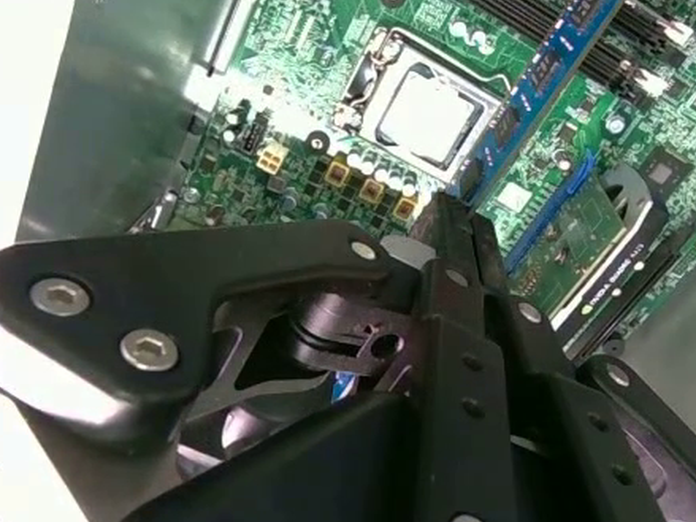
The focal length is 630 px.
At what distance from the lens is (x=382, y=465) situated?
0.08 m

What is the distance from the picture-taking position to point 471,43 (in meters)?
0.27

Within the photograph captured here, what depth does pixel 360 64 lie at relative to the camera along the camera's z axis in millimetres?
276

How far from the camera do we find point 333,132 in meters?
0.29

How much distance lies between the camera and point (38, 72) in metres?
0.15

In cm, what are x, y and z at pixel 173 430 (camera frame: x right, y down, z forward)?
(-2.1, 2.0, 7.7)

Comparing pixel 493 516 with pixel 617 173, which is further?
pixel 617 173

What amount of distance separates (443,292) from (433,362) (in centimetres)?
3.0

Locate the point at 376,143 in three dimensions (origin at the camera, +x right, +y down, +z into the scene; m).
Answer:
(0.014, -0.054, 0.290)

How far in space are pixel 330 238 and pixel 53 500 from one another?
6.1cm

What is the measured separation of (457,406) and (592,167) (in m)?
0.22

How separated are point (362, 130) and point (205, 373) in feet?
0.73

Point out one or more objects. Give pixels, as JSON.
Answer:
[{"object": "ram", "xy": [560, 53]}]

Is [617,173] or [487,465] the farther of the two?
[617,173]

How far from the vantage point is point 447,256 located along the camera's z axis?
136 millimetres

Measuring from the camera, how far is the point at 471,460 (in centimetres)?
7.5

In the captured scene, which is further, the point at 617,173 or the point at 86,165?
the point at 617,173

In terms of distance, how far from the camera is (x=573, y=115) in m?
0.27
